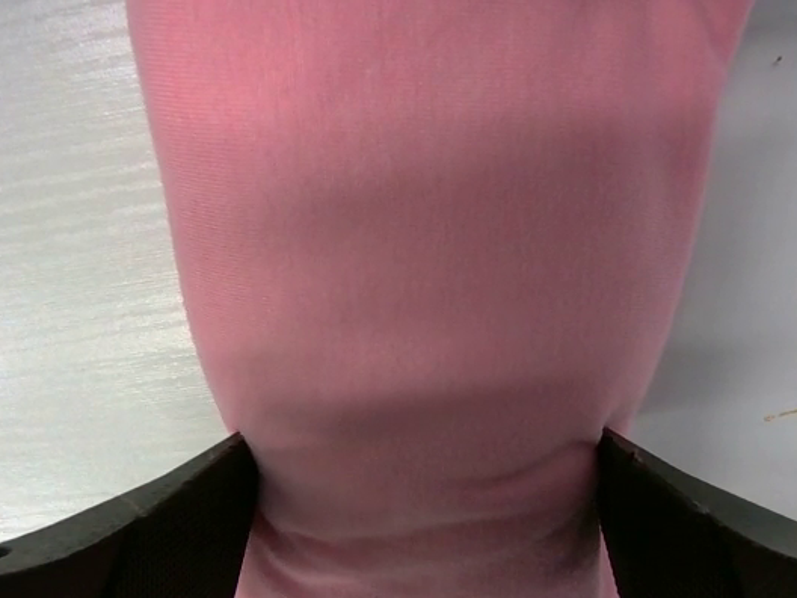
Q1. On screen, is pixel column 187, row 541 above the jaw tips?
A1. no

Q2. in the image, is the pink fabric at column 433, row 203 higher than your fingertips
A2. yes

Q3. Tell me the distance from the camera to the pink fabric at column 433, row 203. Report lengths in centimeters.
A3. about 9.8 cm

